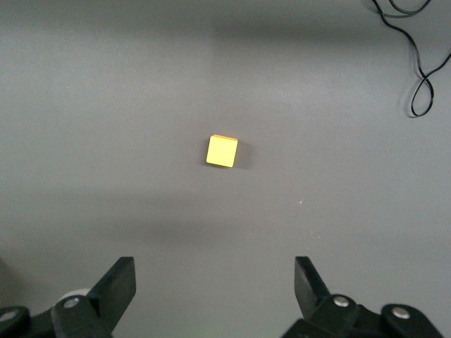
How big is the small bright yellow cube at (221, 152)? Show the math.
Real span ≈ 5.3 cm
Edges: (219, 165), (224, 137)
Apparent span = √((224 − 219)² + (165 − 137)²) = 28 px
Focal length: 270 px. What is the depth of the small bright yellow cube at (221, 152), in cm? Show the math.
Depth = focal length × real span / apparent span = 270 × 5.3 / 28 = 51.1 cm
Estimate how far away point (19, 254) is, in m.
0.609
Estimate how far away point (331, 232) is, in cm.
57.0
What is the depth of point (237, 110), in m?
0.536
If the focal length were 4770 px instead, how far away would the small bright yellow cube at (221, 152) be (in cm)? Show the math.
Depth = focal length × real span / apparent span = 4770 × 5.3 / 28 = 902.9 cm
